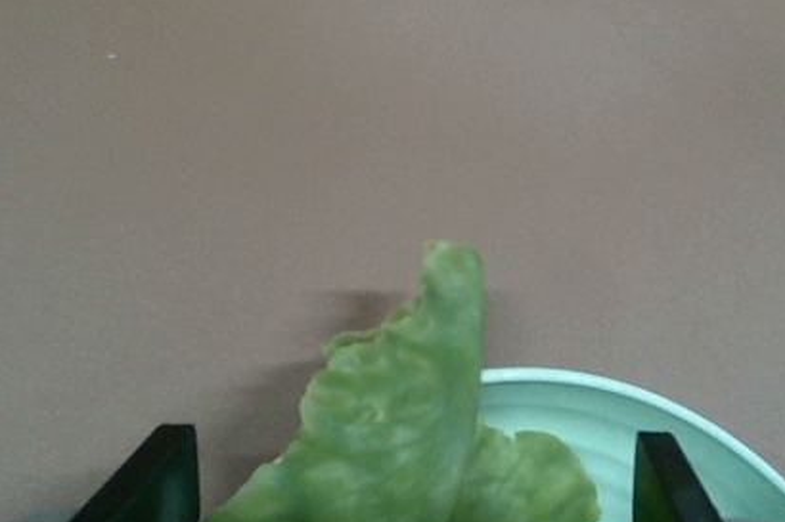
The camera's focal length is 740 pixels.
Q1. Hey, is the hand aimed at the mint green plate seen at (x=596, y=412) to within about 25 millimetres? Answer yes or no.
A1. No

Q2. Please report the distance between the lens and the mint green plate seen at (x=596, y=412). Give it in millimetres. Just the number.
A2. 187

